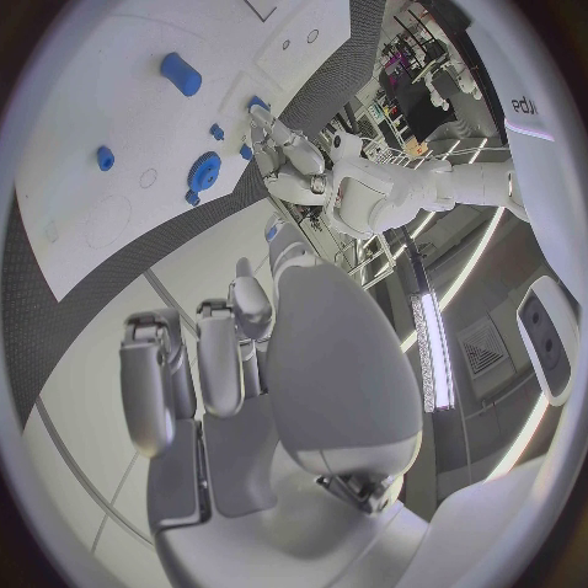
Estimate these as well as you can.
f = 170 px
pixel (156,147) camera range (millimetres)	116
pixel (238,154) camera range (millimetres)	277
pixel (420,257) camera range (millimetres)	614
